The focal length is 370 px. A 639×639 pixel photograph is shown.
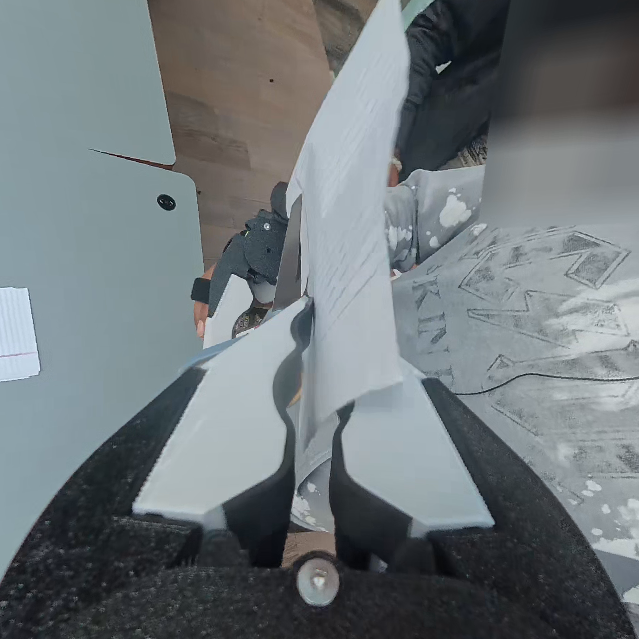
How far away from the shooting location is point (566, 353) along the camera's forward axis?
31.2 centimetres

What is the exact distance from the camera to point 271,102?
2160mm

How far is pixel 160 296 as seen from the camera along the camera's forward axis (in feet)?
2.218

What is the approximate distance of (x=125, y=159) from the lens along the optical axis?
0.730 meters

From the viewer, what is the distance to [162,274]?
0.691 metres

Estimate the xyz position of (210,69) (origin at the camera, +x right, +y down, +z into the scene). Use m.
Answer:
(-0.555, -1.254, 1.953)

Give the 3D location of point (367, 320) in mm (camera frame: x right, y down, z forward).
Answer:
(11, 1, 90)

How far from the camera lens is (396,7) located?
0.106 m

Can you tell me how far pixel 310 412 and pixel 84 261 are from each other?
25.03 inches

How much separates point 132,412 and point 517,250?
22.83 inches

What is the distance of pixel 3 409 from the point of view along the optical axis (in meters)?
0.494

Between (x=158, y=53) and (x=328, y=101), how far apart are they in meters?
2.139

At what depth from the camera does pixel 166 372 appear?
64.0 centimetres

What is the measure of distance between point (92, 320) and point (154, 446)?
62.0 cm

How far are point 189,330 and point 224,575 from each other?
67.8cm

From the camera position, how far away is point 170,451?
73 millimetres

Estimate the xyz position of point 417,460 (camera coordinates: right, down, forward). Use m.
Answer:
(0.019, 0.028, 0.073)
